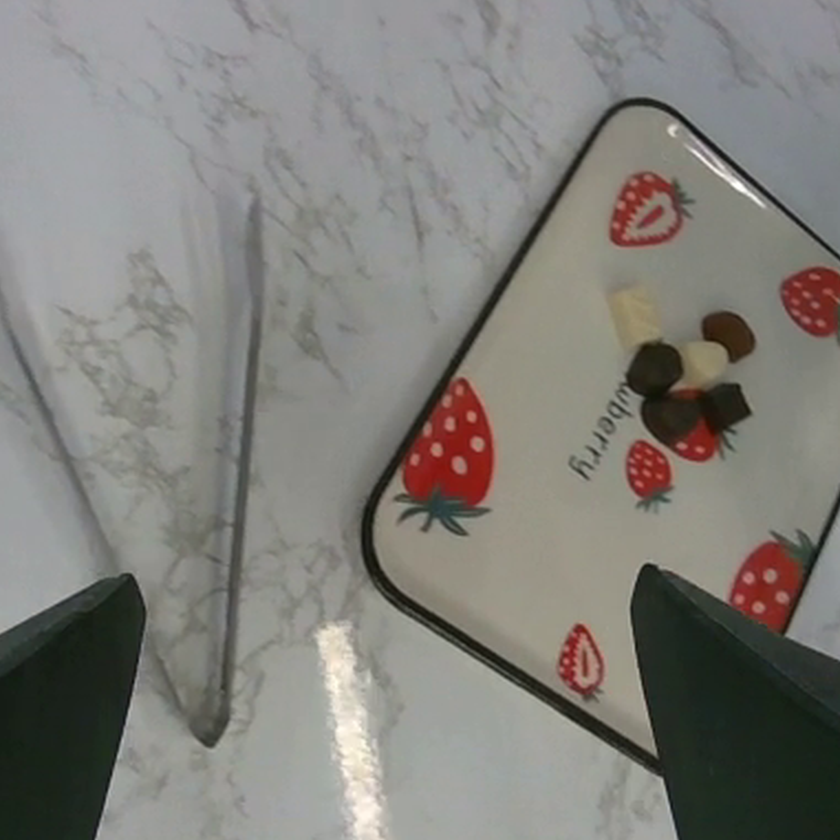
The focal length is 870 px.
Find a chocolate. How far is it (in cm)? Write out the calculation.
Position in the image: (724, 327)
Edge pixels: (708, 316), (751, 351)
Apparent span = √((751 − 708)² + (351 − 316)²) = 55 px
Actual span ≈ 3.4 cm
Depth = focal length × actual span / apparent span = 870 × 3.4 / 55 = 53.8 cm
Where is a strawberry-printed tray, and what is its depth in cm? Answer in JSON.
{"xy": [519, 510], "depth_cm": 48.7}
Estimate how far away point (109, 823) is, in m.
0.41
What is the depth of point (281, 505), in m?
0.45
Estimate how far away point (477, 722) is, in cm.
47.1
